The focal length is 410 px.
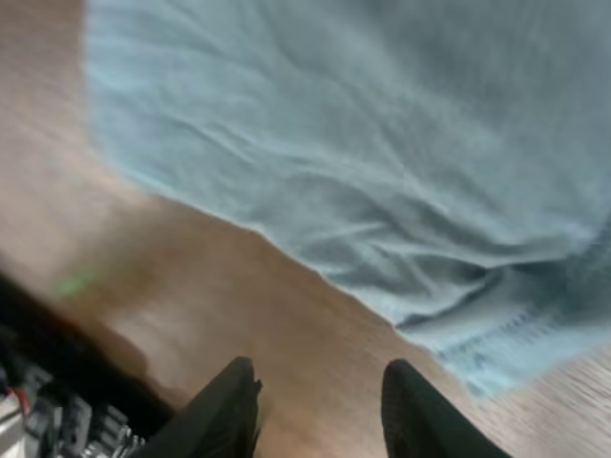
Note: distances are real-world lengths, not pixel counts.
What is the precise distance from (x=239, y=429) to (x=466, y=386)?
0.151 metres

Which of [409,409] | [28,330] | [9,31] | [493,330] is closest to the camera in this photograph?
[409,409]

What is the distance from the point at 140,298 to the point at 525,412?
228 millimetres

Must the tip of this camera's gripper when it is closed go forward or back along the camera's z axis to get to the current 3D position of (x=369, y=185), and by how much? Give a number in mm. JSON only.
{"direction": "forward", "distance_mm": 49}

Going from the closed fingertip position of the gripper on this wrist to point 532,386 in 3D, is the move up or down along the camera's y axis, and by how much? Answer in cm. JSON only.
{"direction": "down", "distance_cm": 3.7}

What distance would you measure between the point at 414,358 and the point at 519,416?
55 mm

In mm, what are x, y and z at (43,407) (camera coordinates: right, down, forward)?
(-191, 130, 305)

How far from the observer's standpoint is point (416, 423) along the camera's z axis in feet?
0.223

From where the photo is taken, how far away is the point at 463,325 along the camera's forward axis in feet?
0.476

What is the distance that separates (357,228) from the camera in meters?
0.152

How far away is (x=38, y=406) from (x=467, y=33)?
0.362 metres

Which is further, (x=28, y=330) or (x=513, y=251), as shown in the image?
(x=28, y=330)

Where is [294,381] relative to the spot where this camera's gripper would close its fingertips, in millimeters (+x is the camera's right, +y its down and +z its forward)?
(-9, 54, 146)

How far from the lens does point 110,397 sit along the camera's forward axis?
0.303 meters

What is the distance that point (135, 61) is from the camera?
16.8cm

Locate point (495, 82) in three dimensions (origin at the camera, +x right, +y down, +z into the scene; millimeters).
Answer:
(55, -42, 116)

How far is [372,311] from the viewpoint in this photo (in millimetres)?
202

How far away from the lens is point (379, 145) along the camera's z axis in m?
0.137

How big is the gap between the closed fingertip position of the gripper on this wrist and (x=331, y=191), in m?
0.075

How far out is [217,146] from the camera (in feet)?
0.542

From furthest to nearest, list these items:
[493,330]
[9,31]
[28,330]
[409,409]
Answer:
[28,330]
[9,31]
[493,330]
[409,409]

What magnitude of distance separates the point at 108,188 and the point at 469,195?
203 mm

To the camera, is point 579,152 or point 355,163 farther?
point 355,163

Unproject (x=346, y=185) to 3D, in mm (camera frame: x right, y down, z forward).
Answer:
(15, -16, 148)

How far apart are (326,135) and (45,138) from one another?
19.7cm

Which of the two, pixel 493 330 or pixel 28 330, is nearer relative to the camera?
pixel 493 330

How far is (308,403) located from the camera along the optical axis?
0.798 feet
